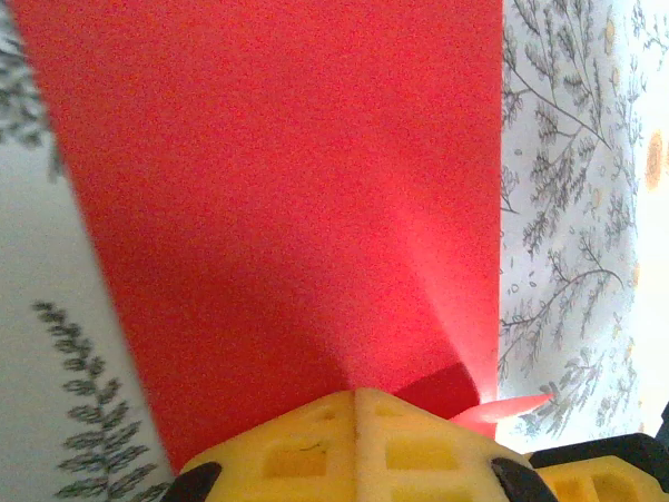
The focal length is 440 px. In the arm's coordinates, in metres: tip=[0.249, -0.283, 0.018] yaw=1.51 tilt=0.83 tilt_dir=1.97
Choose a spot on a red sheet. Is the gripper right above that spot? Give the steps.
Red sheet: at (281, 150)
Where the gripper would land: (346, 408)
Error right in the image ≈ -0.016 m
Error up in the image ≈ 0.054 m
Image right, in the arm's axes = (cos(yaw), sin(yaw)) = (cos(1.51), sin(1.51)) = (0.061, 0.998)
Image up, in the arm's axes = (-sin(yaw), cos(yaw)) = (-0.998, 0.061)
Move = error right × image right + error up × image up = -0.016 × (0.061, 0.998) + 0.054 × (-0.998, 0.061) = (-0.055, -0.013) m
New position = tip + move = (0.249, -0.283) + (-0.055, -0.013) = (0.194, -0.296) m
Distance to move = √((-0.055)² + (-0.013)²) = 0.057 m
Lined up (within 0.02 m)? 0.057 ≥ 0.02, so no
